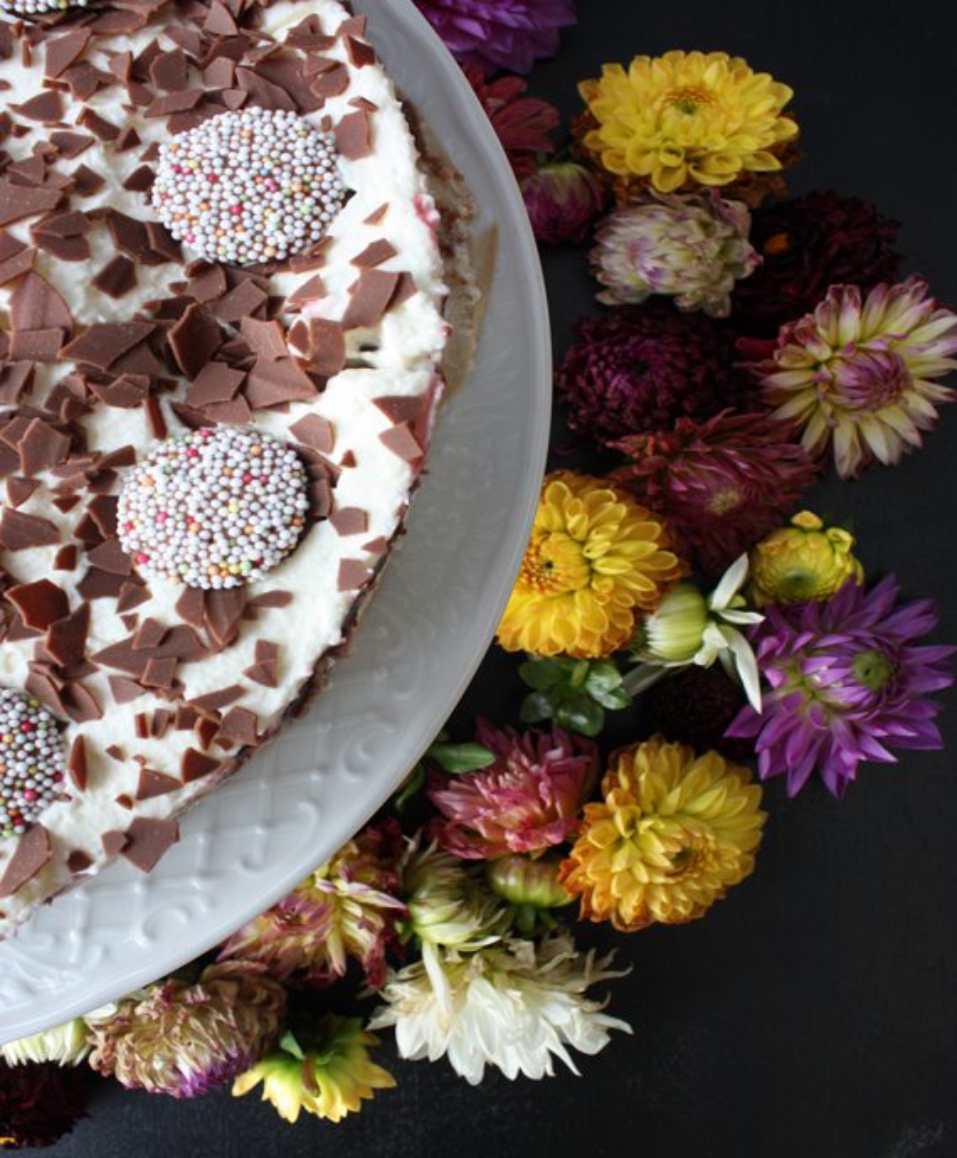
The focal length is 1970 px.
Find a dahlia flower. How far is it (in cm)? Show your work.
Pixel: (502, 1009)
Edge pixels: (374, 1015), (626, 1022)
Size in pixels = √((626 - 374)² + (1022 - 1015)²) = 252 px
Actual size ≈ 5.2 cm
Depth = focal length × actual size / size in pixels = 1970 × 5.2 / 252 = 40.7 cm
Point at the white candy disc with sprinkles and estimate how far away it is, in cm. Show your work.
Pixel: (249, 185)
Edge pixels: (152, 196), (338, 177)
Size in pixels = √((338 - 152)² + (196 - 177)²) = 187 px
Actual size ≈ 3.2 cm
Depth = focal length × actual size / size in pixels = 1970 × 3.2 / 187 = 33.7 cm
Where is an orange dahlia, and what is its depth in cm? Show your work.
Pixel: (665, 837)
Edge pixels: (582, 909), (745, 768)
Size in pixels = √((745 - 582)² + (909 - 768)²) = 216 px
Actual size ≈ 4.4 cm
Depth = focal length × actual size / size in pixels = 1970 × 4.4 / 216 = 40.1 cm
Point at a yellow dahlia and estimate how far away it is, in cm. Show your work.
Pixel: (687, 122)
Edge pixels: (586, 118), (796, 125)
Size in pixels = √((796 - 586)² + (125 - 118)²) = 210 px
Actual size ≈ 4.4 cm
Depth = focal length × actual size / size in pixels = 1970 × 4.4 / 210 = 41.3 cm
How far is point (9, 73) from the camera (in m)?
0.349
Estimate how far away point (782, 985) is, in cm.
44.1
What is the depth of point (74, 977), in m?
0.376
